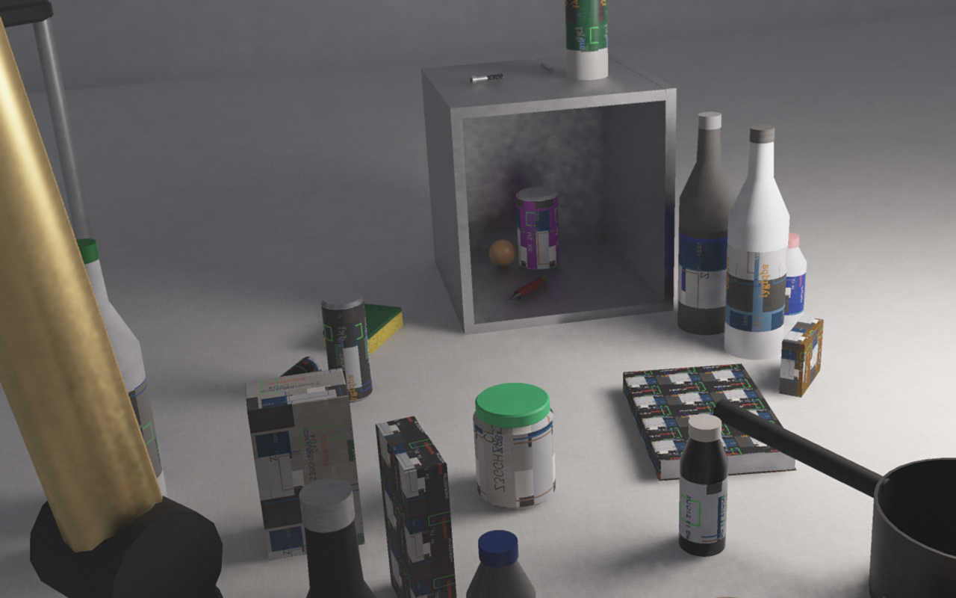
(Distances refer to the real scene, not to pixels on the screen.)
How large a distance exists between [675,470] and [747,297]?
33.0 cm

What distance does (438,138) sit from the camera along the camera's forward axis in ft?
5.350

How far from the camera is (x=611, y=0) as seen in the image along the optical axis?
12.635ft

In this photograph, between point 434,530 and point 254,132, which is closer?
point 434,530

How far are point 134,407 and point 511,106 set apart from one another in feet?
2.095

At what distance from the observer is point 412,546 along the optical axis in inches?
36.39

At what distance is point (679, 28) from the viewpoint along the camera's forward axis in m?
3.934

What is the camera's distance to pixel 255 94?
3364mm

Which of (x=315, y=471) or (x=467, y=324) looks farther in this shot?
(x=467, y=324)

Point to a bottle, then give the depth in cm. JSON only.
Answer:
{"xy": [703, 489], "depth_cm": 102.8}

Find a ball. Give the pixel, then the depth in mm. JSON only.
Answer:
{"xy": [502, 253], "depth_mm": 1766}

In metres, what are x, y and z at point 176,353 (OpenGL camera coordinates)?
(-0.429, -0.078, -1.571)

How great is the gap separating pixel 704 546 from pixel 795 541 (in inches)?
3.71

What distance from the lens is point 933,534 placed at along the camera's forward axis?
104.3 centimetres

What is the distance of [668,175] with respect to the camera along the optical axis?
1543mm

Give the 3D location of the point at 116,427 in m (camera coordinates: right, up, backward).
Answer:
(-0.280, -0.099, -0.857)

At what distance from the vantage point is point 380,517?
1149 mm

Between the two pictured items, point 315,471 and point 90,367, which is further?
point 315,471

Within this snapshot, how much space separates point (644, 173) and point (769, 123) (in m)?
1.146
